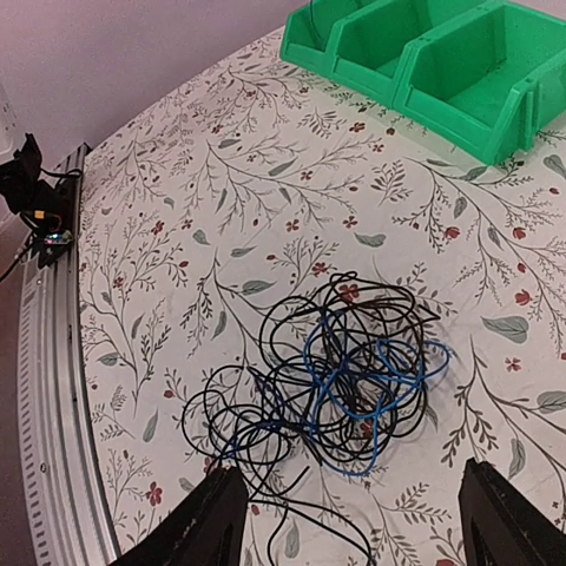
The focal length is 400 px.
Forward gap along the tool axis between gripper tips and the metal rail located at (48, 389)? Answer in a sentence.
Along where the gripper points, the separation between its tips and the metal rail located at (48, 389) is 20.8 cm.
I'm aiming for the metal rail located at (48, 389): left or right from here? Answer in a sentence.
To line up with the metal rail located at (48, 389), the gripper must shift left.
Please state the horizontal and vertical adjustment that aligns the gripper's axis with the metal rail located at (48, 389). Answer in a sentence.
The alignment correction needed for the metal rail located at (48, 389) in the gripper's own frame is 33.1 cm to the left and 17.4 cm down.
